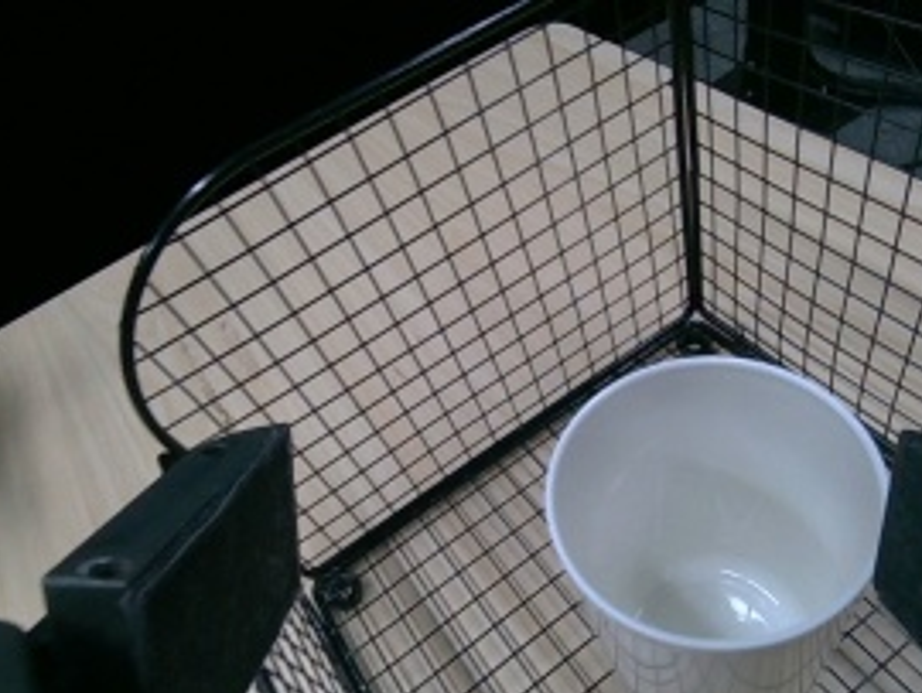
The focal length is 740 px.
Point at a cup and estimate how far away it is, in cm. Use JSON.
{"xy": [715, 551], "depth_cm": 24.0}
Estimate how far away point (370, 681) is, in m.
0.26
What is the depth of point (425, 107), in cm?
49.8
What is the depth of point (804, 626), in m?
0.14
